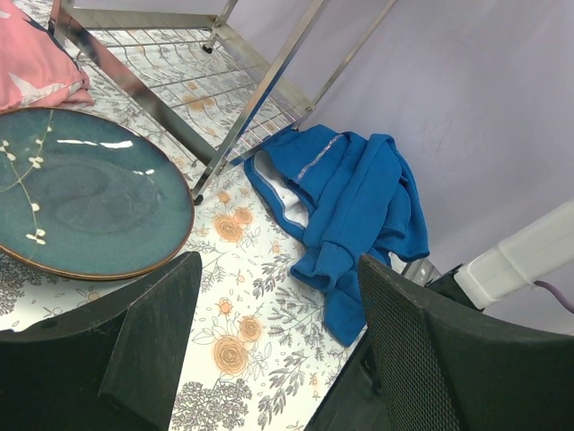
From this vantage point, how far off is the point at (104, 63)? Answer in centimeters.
43.9 cm.
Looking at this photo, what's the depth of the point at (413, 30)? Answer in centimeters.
64.1 cm.
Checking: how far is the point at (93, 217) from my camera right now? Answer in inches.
13.7 in.
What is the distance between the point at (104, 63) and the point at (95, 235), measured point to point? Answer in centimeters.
24.0 cm.
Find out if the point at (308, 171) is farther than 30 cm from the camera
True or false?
True.
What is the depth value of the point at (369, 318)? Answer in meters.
0.128 m.
